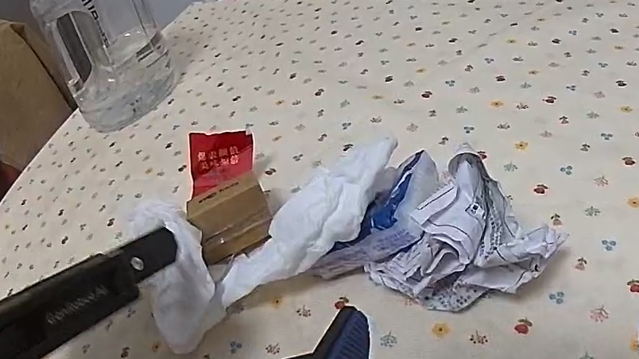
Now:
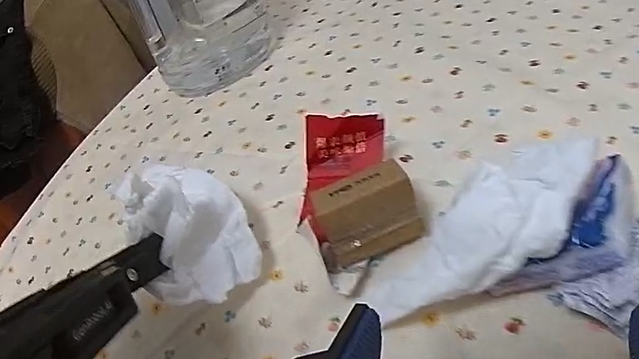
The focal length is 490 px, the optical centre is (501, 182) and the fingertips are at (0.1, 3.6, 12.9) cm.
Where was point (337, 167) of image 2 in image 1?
[215, 177]
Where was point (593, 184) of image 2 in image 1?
[395, 176]
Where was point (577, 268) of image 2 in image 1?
[381, 249]
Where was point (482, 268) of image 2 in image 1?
[300, 251]
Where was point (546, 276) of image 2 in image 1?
[358, 257]
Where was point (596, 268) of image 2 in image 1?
[396, 248]
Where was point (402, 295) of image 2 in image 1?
[245, 276]
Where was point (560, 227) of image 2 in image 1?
[356, 212]
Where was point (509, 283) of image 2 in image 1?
[331, 265]
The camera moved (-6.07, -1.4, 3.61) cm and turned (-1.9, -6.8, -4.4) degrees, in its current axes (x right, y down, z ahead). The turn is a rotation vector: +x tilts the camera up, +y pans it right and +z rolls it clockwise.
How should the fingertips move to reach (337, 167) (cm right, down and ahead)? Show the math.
In image 1: (215, 177)
Lens distortion: too large to triangulate
Depth by eye ≈ 26.4 cm
Right of the camera ≈ -9.2 cm
Down from the camera ≈ -0.8 cm
Offset = (right, down, depth) - fingertips = (-9.2, -0.8, 26.4) - (0.1, 3.6, 12.9) = (-9.3, -4.4, 13.5) cm
Between the fingers? no
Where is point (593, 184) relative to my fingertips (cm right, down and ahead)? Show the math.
In image 1: (395, 176)
Lens distortion: small
Without the rotation = (395, 176) rotated by (1.9, 6.8, 4.4) degrees = (456, 154)
Parallax in x = 456 - 593 = -137 px
Pixels from centre = 456 - 501 = -45 px
Depth = (focal length × move right - pixels from centre × move ahead) / parallax = (490 × (-6.07) - (-45) × 3.61) / (-137) = (-2974.3 - (-162.45)) / (-137) = -2811.85 / (-137) = 20.5 cm
Right of the camera = (x - centre x) × depth / focal length = (593 - 501) × 20.5 / 490 = 3.8 cm
Down from the camera = (y - centre y) × depth / focal length = (184 - 182) × 20.5 / 490 = 0.1 cm
Offset = (right, down, depth) - fingertips = (3.8, 0.1, 20.5) - (0.1, 3.6, 12.9) = (3.7, -3.5, 7.6) cm
Between the fingers? no
